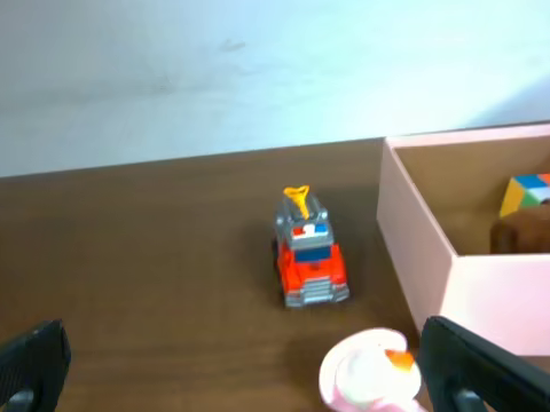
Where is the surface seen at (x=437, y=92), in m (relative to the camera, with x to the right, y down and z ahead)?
(0.255, -0.180, 0.605)

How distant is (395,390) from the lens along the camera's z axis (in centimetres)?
23.3

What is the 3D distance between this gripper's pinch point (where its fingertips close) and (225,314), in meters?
0.262

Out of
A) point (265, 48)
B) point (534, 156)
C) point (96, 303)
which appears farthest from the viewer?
point (265, 48)

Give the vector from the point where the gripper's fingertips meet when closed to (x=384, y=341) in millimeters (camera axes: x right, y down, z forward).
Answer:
(81, 57, 160)

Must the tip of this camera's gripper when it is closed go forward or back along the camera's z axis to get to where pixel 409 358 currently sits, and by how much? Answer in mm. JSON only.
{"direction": "forward", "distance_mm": 150}

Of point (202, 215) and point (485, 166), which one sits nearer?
point (485, 166)

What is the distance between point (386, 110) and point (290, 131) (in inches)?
6.24

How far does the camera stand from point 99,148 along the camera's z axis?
2.064 ft

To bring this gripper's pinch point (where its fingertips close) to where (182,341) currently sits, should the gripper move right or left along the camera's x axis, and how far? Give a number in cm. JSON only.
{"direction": "left", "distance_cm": 7.4}

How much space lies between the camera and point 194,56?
55.7 cm

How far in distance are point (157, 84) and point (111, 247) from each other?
28.0 cm

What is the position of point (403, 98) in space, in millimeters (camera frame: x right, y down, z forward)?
(204, -171, 609)

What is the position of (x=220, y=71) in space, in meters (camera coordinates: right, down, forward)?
(-0.085, -0.208, 0.570)

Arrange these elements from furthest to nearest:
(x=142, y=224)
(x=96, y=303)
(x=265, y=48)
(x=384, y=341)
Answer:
1. (x=265, y=48)
2. (x=142, y=224)
3. (x=96, y=303)
4. (x=384, y=341)

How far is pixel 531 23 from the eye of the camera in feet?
1.828

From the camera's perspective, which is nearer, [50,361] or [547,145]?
[50,361]

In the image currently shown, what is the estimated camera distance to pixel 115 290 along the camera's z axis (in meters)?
0.380

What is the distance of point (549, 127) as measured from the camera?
1.244 feet

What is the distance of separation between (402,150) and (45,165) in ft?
1.970

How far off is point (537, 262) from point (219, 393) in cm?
23.3

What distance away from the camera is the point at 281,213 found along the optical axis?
14.28 inches

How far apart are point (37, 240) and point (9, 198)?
6.76 inches

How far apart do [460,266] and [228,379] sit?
7.38 inches

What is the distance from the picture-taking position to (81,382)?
29.3 cm

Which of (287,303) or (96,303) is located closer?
(287,303)

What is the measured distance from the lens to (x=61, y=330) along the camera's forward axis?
90 millimetres
